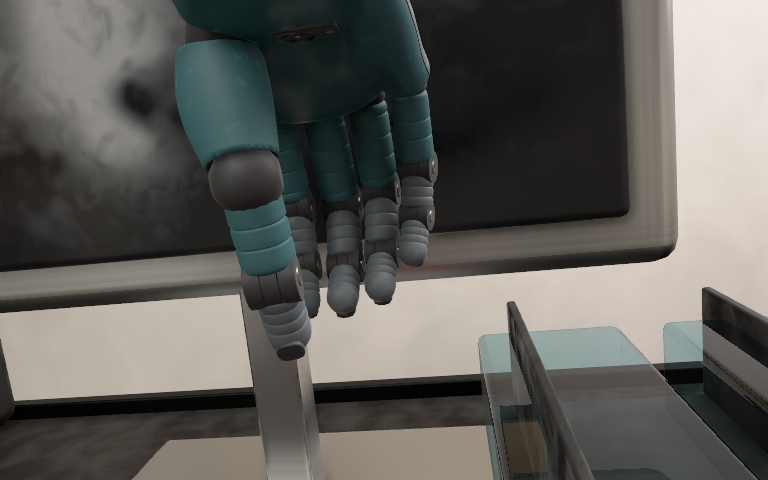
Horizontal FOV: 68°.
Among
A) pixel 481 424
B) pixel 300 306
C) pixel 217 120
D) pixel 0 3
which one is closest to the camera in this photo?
pixel 217 120

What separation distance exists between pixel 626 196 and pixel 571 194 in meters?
0.037

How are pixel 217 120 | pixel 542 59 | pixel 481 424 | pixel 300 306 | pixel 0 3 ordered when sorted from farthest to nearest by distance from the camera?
pixel 481 424
pixel 0 3
pixel 542 59
pixel 300 306
pixel 217 120

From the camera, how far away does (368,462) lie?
0.536m

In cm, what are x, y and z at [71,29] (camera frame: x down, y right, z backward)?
(-15.3, -22.8, -41.2)

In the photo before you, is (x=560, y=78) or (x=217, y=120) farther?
(x=560, y=78)

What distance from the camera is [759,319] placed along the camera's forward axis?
481mm

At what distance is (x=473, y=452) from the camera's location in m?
0.534

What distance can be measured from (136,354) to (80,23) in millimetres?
1885

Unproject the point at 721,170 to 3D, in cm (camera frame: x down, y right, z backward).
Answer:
(-21.6, 104.7, -175.3)

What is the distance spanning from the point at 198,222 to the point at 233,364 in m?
1.721

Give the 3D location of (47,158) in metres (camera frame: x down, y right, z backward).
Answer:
(-0.062, -0.256, -0.430)

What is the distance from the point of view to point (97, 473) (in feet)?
1.966

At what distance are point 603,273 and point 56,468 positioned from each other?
1636 mm

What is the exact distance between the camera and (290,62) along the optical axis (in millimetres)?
193

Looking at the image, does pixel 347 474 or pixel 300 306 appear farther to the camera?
pixel 347 474

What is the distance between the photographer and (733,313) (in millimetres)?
523

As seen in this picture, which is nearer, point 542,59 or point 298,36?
point 298,36

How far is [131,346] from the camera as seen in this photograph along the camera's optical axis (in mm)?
2066

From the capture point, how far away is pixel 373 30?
0.174 metres

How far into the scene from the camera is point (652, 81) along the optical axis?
1.276 feet

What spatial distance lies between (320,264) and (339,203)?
29mm

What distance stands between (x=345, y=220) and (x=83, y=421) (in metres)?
0.657
